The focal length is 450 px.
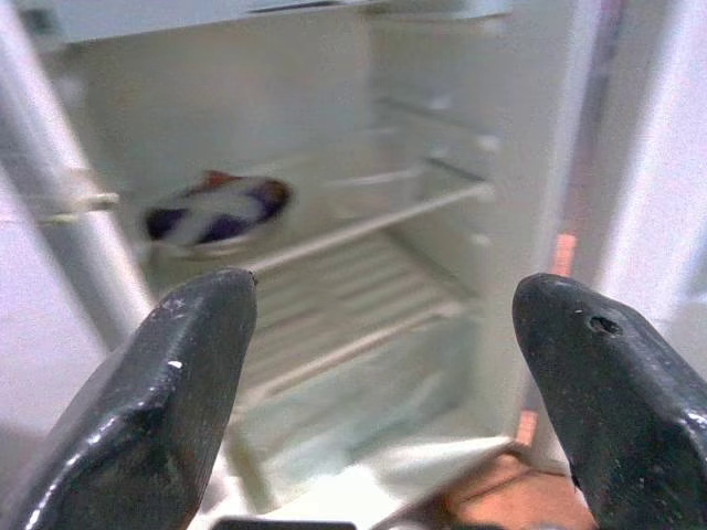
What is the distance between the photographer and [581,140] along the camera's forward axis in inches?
16.20

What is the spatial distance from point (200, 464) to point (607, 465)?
0.209 feet

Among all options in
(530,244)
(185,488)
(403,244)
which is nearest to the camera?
(185,488)

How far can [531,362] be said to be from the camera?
96 millimetres

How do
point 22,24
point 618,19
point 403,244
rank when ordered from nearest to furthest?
point 22,24 < point 618,19 < point 403,244

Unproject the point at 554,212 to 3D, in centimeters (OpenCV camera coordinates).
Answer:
(20.3, -5.7, 46.5)

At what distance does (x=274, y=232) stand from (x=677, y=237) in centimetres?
35.1

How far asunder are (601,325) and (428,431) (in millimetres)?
718

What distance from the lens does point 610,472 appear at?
6.8 cm

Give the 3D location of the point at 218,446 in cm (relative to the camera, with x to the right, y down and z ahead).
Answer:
(-2.6, 3.3, 8.3)

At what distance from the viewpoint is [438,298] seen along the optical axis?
627 mm

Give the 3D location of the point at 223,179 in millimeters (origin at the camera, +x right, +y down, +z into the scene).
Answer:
(-150, -98, 499)

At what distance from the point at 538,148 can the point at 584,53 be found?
97 mm

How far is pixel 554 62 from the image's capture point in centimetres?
39.8

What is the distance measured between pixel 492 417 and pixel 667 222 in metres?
0.448

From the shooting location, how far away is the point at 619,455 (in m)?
0.066

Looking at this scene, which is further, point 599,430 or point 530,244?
point 530,244

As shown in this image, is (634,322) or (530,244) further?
(530,244)

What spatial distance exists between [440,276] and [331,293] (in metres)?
0.165

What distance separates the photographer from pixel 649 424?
6.0 cm

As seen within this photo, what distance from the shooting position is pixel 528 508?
695 mm

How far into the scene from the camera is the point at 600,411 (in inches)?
2.74

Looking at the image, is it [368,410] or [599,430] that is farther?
[368,410]
